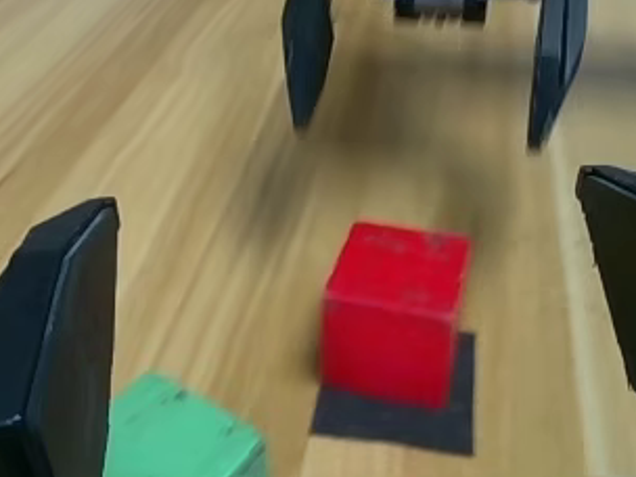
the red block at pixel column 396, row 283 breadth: 1.5 inches
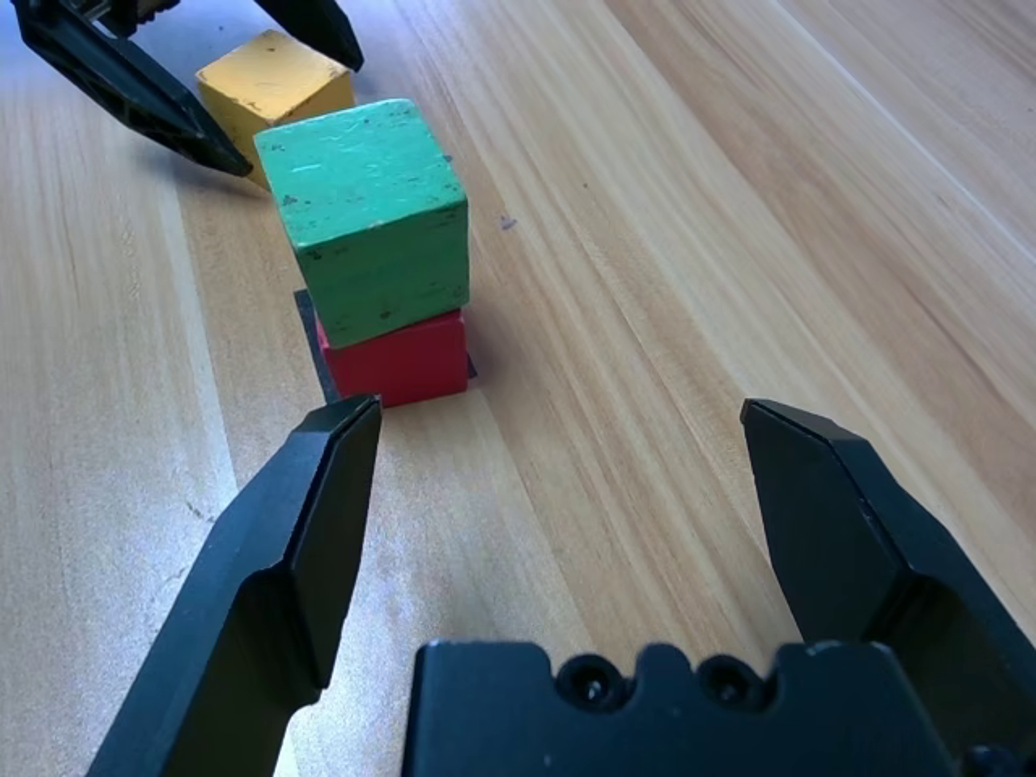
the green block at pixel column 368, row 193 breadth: 1.5 inches
